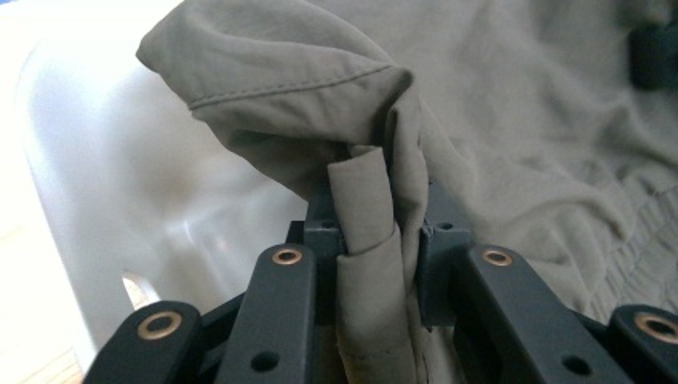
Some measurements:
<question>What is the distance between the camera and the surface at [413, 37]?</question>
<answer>16.3 centimeters.</answer>
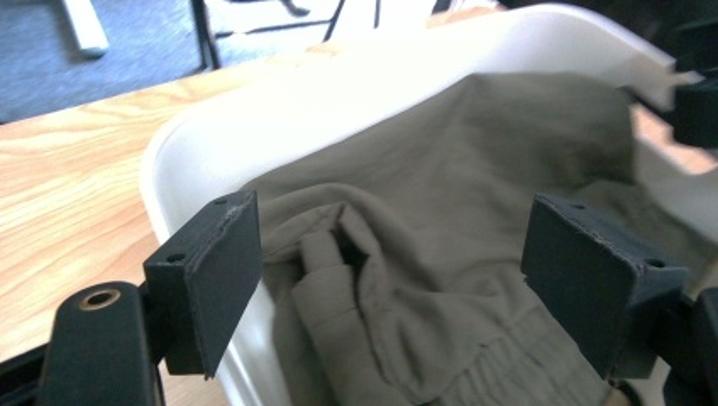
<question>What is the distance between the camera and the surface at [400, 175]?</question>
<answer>22.3 centimeters.</answer>
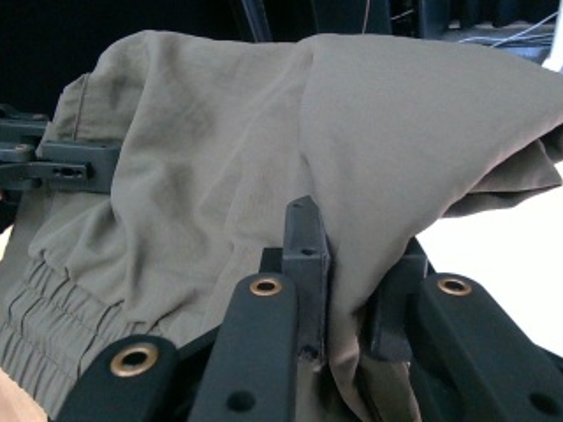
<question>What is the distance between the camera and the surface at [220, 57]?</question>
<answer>17.4 centimeters.</answer>
